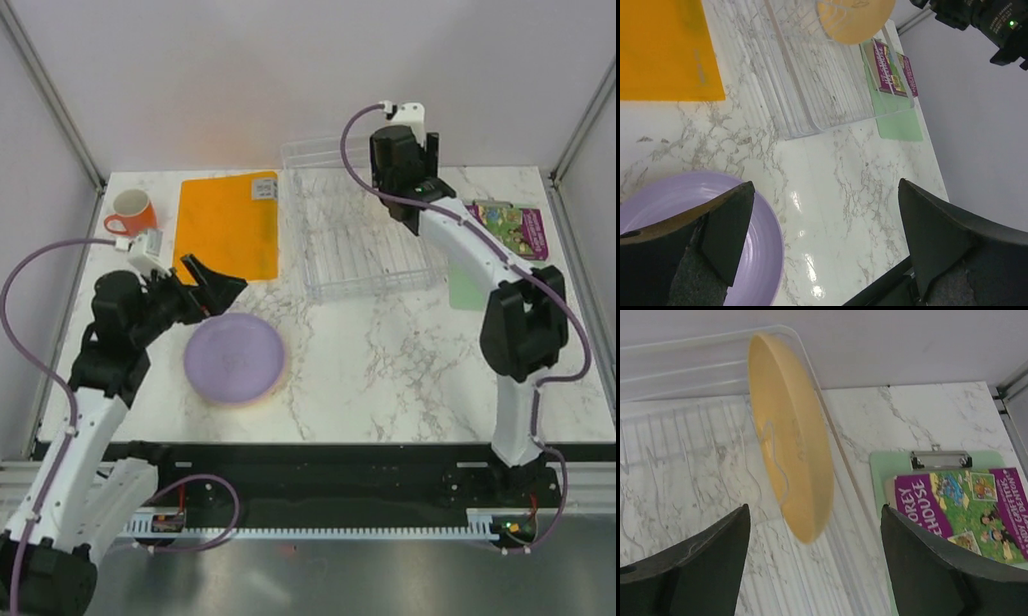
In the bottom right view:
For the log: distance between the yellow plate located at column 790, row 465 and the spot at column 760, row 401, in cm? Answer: ~9.3 cm.
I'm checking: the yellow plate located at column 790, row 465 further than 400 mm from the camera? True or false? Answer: False.
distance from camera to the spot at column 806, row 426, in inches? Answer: ~7.8 in.
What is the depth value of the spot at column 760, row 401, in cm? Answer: ~34.0 cm.
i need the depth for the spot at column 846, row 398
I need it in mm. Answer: ~453 mm.
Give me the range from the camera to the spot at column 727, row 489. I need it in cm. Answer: ~36.6 cm.
